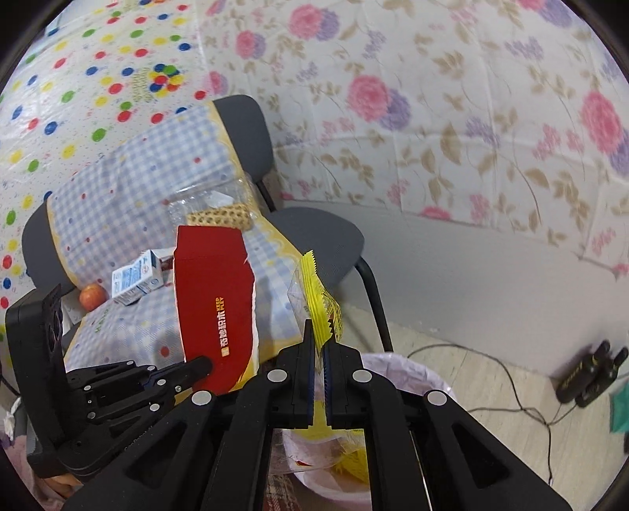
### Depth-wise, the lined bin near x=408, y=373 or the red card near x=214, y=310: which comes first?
red card

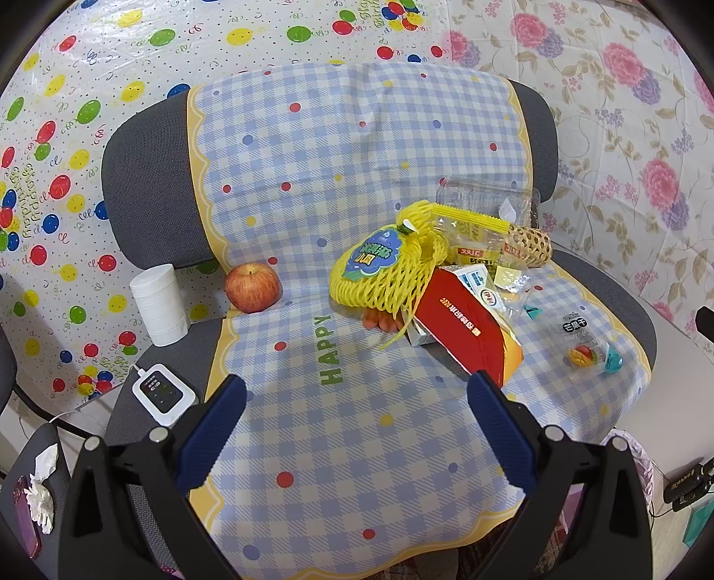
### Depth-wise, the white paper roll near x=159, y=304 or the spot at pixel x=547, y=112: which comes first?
white paper roll near x=159, y=304

